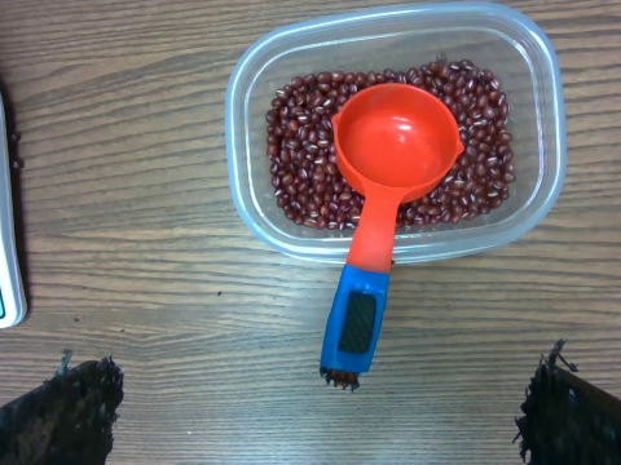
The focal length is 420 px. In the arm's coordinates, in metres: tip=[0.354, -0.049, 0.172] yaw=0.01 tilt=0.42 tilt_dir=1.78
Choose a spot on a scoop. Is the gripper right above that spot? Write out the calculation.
Scoop: pixel (399, 146)
Spot straight below the gripper: (347, 307)
Gap right in the picture ≈ 0.026 m
Gap up in the picture ≈ 0.079 m
Picture right, in the arm's axes = (cos(yaw), sin(yaw)) = (cos(0.01), sin(0.01)) = (1.000, 0.010)
Picture up, in the arm's axes = (-sin(yaw), cos(yaw)) = (-0.010, 1.000)
Move = gap right × picture right + gap up × picture up = 0.026 × (1.000, 0.010) + 0.079 × (-0.010, 1.000) = (0.025, 0.079) m
New position = tip + move = (0.354, -0.049) + (0.025, 0.079) = (0.379, 0.030) m
Length of the move = √(0.025² + 0.079²) = 0.083 m
Lined up (within 0.02 m)? 0.083 ≥ 0.02, so no
